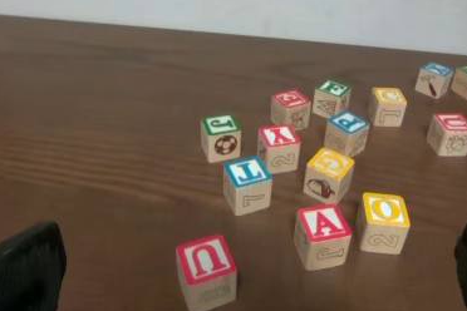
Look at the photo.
- With the picture turned half a revolution, where would the gripper lie relative to the cube seen at [382, 223], right or left? Return JSON.
- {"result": "right"}
- If I flick the block seen at [323, 233] sideways toward whichever left-or-right border of the image is closest, does it go right or left? Return JSON.
- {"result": "right"}
